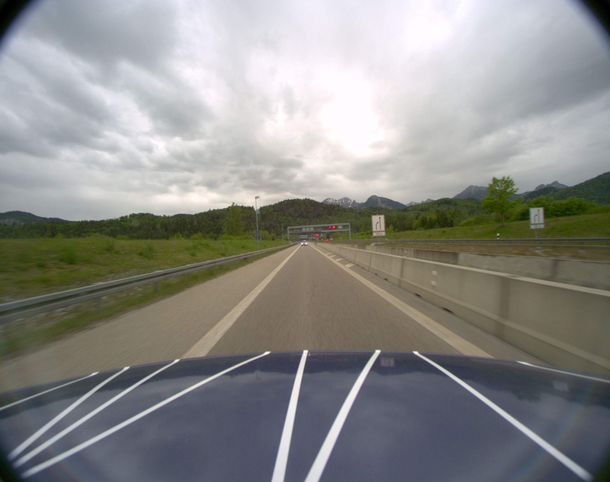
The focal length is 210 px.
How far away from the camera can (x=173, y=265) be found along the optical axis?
1438cm

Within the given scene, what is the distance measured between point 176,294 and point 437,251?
12.2 meters

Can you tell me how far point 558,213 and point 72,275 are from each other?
4550 centimetres

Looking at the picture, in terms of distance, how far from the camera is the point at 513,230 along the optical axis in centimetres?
2734

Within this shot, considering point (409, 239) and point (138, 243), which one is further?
point (409, 239)

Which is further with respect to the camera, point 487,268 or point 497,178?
point 497,178

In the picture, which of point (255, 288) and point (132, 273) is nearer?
point (255, 288)

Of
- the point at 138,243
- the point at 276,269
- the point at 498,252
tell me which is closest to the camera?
the point at 498,252

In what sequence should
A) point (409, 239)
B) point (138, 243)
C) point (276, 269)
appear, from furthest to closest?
1. point (409, 239)
2. point (138, 243)
3. point (276, 269)

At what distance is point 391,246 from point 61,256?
2061 cm

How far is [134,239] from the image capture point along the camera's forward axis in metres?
17.1

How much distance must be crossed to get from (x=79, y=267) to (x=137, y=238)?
9396 millimetres

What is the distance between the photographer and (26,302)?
21.0 ft

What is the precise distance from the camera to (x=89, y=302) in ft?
15.0

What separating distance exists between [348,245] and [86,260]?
28154 mm

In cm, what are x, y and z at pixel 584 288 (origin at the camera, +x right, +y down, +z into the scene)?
(645, 104, 497)

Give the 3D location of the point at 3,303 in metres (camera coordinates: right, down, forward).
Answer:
(-8.59, 1.70, 6.08)

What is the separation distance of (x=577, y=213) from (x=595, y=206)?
2.01 metres

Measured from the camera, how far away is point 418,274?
5.62 metres

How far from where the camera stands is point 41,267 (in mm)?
8511

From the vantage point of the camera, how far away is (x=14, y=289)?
22.2ft

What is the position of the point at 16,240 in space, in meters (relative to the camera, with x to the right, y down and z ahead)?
(-13.72, -0.14, 10.15)

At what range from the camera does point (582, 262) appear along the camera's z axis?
5.51 m
